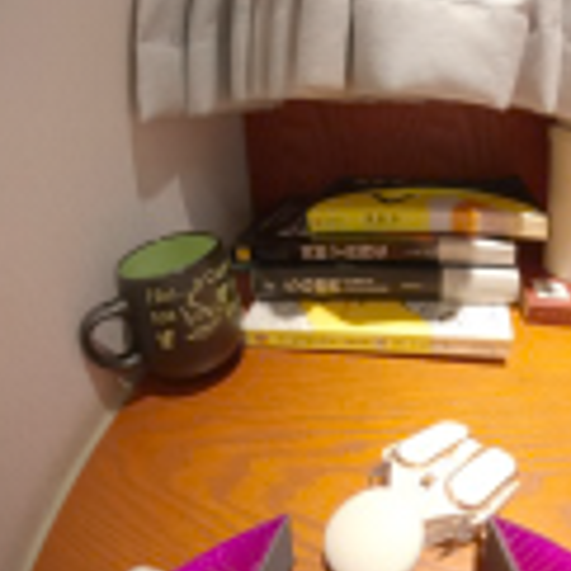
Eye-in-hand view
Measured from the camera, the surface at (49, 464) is 24.3 cm away.
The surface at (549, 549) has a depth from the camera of 9.3 cm.
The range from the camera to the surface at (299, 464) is 24.3 cm.
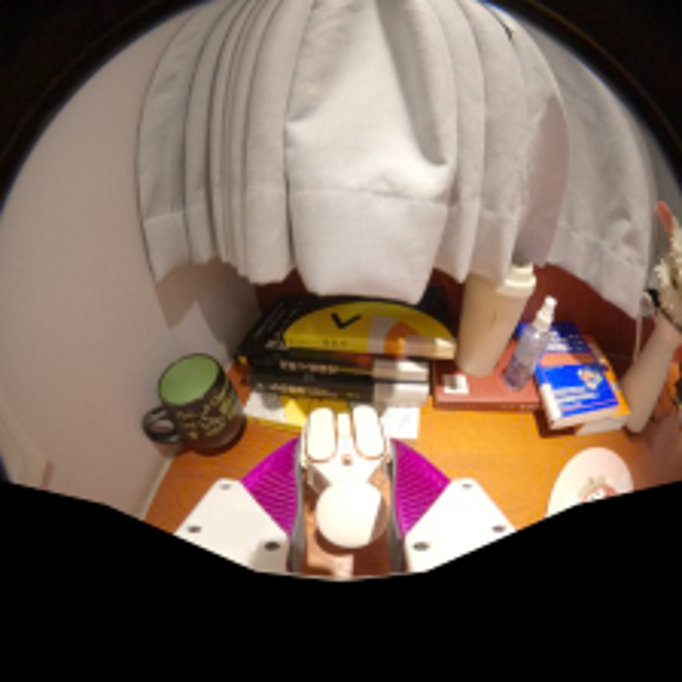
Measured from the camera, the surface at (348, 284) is 18.6 cm away.
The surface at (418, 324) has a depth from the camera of 34.0 cm.
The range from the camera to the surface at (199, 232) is 26.7 cm.
